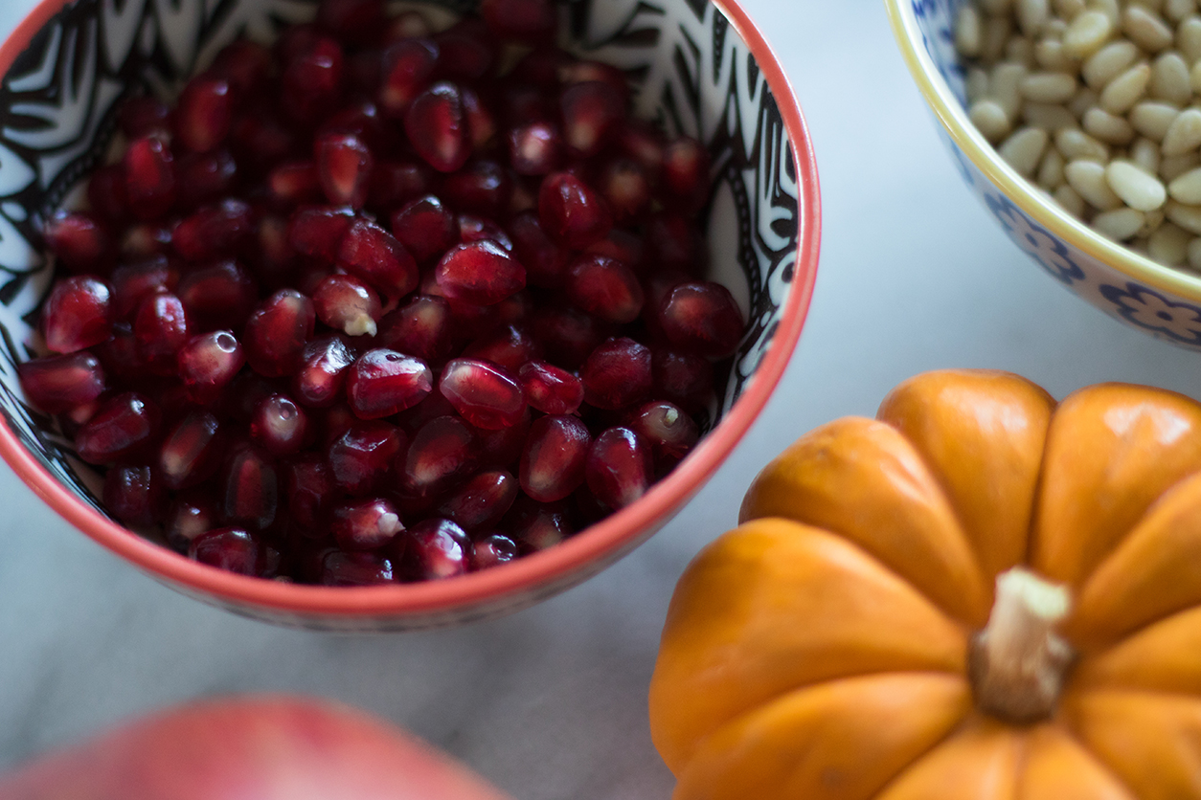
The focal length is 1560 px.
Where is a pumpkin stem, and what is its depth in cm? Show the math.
Pixel: (1021, 649)
Edges: (1010, 721), (1031, 572)
Apparent size = √((1031 − 1010)² + (721 − 572)²) = 150 px
Actual size ≈ 1.7 cm
Depth = focal length × actual size / apparent size = 1560 × 1.7 / 150 = 17.7 cm
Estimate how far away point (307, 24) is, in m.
0.23
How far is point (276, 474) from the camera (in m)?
0.20
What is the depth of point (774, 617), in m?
0.18
